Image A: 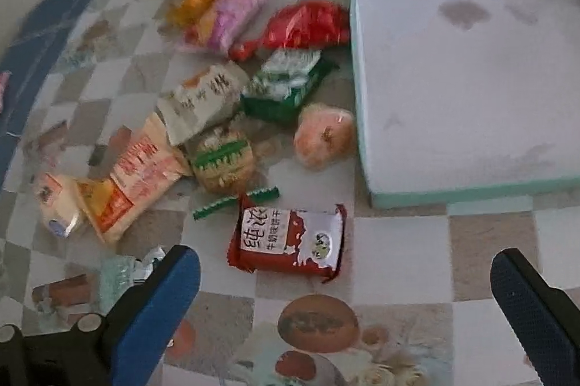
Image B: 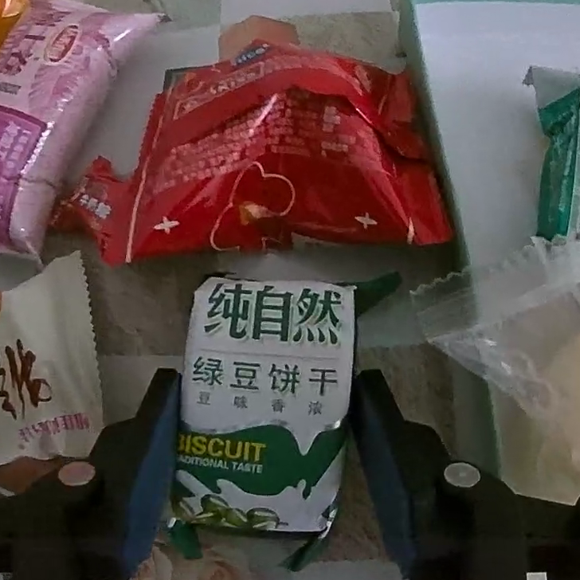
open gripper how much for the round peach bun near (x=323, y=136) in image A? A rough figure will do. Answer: 5 centimeters.
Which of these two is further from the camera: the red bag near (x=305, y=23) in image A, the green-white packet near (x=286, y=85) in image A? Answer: The red bag.
